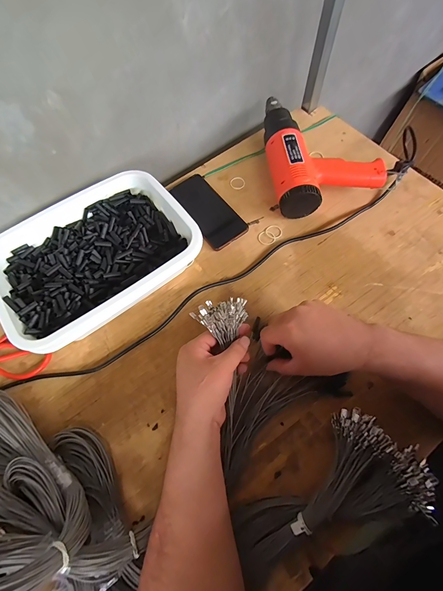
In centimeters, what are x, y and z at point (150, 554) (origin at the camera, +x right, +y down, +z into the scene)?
(-7.3, 26.5, 29.2)

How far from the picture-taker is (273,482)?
36.8 cm

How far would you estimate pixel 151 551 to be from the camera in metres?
0.290

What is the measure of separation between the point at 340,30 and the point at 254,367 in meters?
0.883

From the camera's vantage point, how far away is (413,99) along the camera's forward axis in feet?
3.320

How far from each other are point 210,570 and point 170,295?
13.40 inches

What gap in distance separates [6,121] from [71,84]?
10.5cm

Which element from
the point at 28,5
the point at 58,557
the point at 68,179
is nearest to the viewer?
the point at 58,557

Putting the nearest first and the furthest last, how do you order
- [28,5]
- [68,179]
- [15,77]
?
[28,5], [15,77], [68,179]

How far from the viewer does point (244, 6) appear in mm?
485

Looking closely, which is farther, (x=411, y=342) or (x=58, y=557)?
(x=411, y=342)

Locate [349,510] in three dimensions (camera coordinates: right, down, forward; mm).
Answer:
(153, 256, 340)

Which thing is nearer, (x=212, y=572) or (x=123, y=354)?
(x=212, y=572)

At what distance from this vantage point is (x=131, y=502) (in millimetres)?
368

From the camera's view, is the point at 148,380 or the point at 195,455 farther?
the point at 148,380

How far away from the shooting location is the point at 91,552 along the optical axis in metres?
0.304

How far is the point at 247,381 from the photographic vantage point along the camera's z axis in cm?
41.5

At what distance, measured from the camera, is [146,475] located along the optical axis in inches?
15.04

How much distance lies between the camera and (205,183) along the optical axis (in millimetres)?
559

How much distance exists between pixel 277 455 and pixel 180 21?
2.136 ft

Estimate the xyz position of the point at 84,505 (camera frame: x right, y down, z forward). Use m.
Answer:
(-0.158, 0.243, 0.329)

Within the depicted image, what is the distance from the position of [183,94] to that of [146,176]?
184mm

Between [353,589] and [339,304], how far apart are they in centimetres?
42.9
